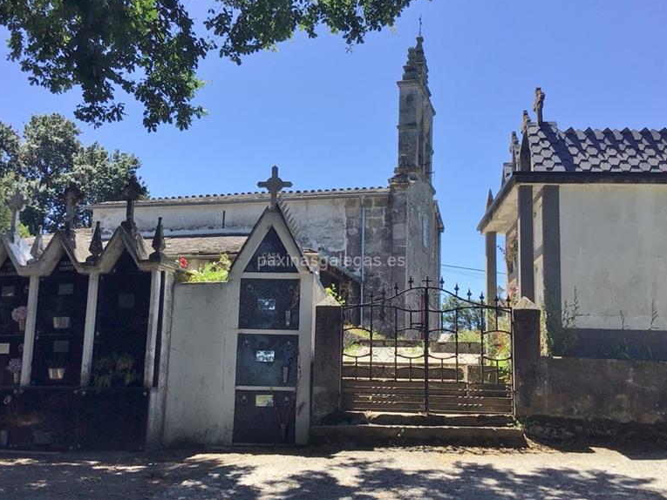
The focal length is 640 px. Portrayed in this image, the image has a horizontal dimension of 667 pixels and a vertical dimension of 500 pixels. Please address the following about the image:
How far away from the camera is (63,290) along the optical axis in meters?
9.53

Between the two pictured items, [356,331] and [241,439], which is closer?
[241,439]

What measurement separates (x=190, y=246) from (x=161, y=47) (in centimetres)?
1044

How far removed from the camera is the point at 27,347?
30.7ft

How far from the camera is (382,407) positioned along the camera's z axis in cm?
921

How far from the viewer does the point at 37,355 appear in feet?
30.8

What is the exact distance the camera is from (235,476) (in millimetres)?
6883

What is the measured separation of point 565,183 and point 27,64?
794cm

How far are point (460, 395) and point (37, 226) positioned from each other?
108 feet

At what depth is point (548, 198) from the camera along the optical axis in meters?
10.3

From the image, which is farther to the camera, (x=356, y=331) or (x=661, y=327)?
(x=356, y=331)

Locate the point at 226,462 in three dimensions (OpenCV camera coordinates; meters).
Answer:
(-1.29, 2.56, 7.67)

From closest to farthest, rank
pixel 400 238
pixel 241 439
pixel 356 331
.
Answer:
pixel 241 439 → pixel 356 331 → pixel 400 238

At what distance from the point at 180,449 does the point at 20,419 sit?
2.46 meters

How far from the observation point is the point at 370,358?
9389 millimetres

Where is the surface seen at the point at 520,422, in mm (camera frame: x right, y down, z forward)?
(2575, 2379, 8843)

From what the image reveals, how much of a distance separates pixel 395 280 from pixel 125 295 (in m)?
14.6

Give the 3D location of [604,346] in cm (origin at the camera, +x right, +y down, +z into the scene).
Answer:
(414, 148, 982)

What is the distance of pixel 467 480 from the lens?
6779mm

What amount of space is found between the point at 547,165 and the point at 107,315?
282 inches

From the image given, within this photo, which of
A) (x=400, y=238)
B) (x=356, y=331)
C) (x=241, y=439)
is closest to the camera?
(x=241, y=439)

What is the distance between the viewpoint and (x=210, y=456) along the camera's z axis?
820 centimetres

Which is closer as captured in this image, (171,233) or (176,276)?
(176,276)
